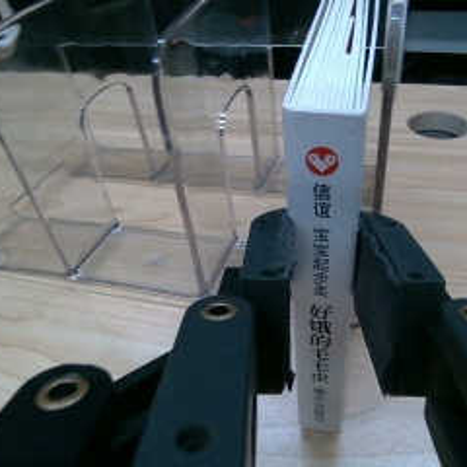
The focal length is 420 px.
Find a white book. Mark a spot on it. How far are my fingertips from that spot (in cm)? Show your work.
Where the fingertips would meet: at (322, 258), depth ≈ 11.2 cm
White book: at (327, 92), depth ≈ 8.2 cm
Forward = object depth − fingertip depth = 8.2 − 11.2 = -3.0 cm
Right of the fingertips ≈ -0.1 cm
Down from the fingertips ≈ -3.4 cm
Distance = √(forward² + right² + down²) = √((-3.0)² + (-0.1)² + (-3.4)²) = 4.5 cm
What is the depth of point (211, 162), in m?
0.20
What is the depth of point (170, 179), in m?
0.30
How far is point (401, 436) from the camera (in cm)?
16.1
